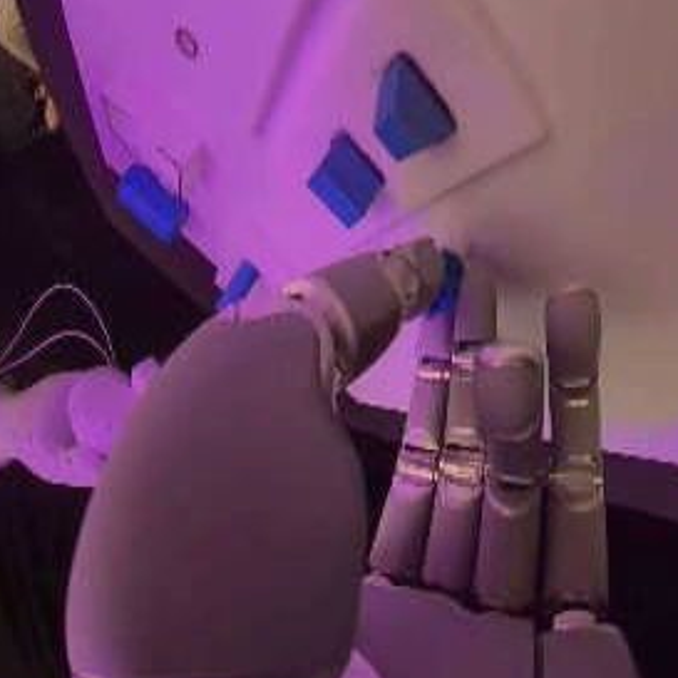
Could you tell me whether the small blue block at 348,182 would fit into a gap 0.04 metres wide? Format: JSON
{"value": true}
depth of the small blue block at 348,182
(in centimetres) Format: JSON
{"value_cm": 10.4}
